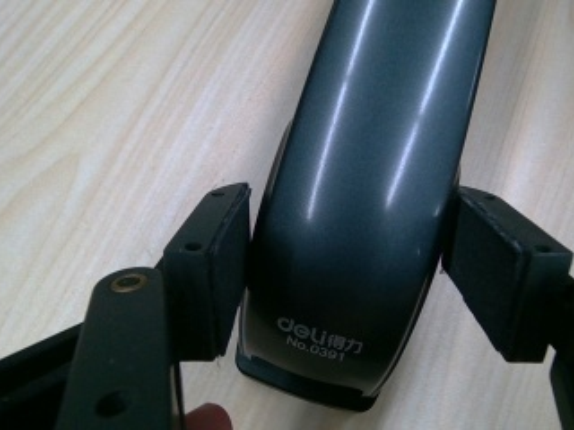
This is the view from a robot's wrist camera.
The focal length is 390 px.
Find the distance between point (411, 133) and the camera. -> About 9.0 centimetres from the camera.
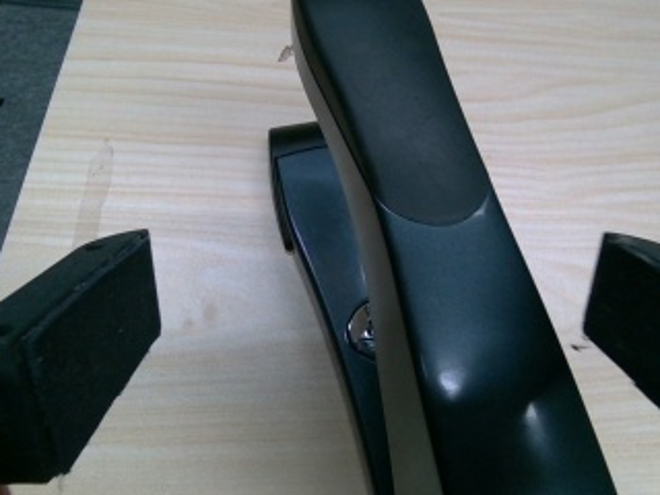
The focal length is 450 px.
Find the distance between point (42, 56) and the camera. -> About 107.4 centimetres from the camera.
